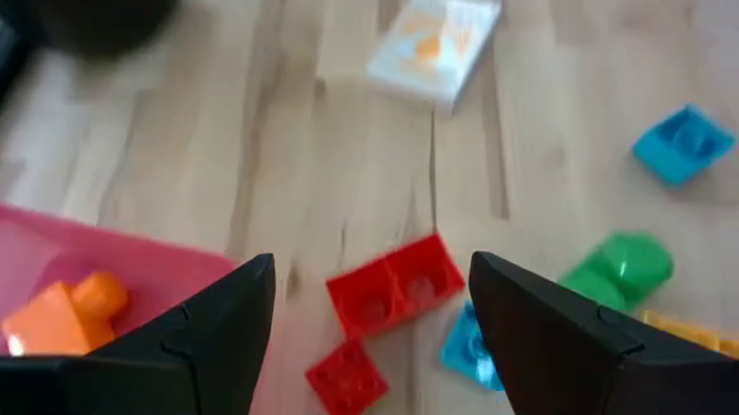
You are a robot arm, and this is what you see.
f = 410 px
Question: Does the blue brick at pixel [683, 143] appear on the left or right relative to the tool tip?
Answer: right

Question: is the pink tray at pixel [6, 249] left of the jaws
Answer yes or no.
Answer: Yes

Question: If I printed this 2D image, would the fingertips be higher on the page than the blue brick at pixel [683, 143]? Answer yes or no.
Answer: No

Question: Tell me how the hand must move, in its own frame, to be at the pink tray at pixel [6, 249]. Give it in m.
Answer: 0.214 left, 0.060 down, 0.126 forward

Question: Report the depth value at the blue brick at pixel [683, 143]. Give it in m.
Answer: 0.228

